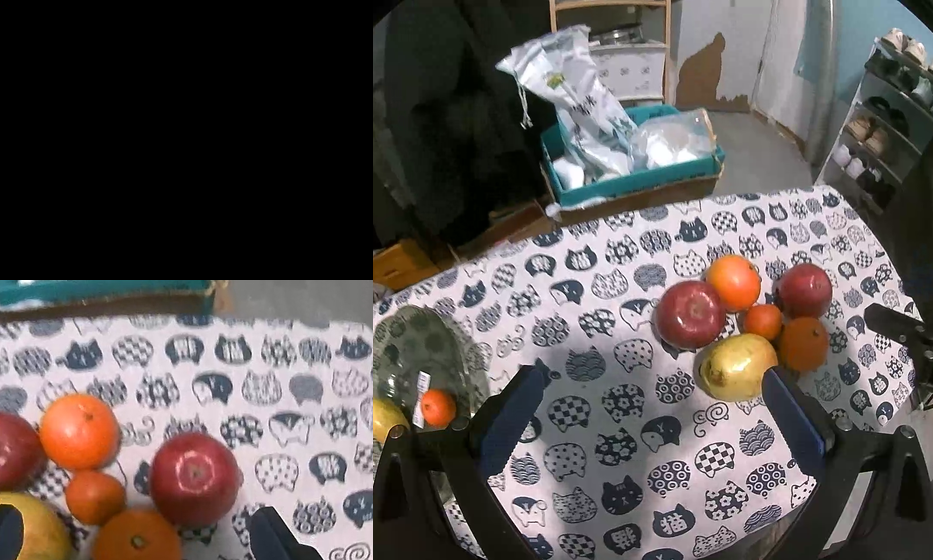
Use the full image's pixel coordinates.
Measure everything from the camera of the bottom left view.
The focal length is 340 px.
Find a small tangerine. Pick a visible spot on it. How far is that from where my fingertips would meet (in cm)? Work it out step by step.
Where the fingertips would meet: at (139, 516), depth: about 12.9 cm
Small tangerine: at (93, 496), depth: about 24.6 cm
Forward = object depth - fingertip depth = 24.6 - 12.9 = 11.7 cm
Right of the fingertips: about -3.3 cm
Down from the fingertips: about 1.8 cm
Straight-line distance = sqrt(forward^2 + right^2 + down^2) = sqrt(11.7^2 + (-3.3)^2 + 1.8^2) = 12.3 cm
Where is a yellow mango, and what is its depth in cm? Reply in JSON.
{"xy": [35, 534], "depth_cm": 21.1}
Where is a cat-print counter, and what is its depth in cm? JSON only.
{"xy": [316, 408], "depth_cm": 30.8}
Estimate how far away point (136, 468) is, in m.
0.30
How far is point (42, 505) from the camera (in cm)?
22.6
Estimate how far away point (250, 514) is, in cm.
26.7
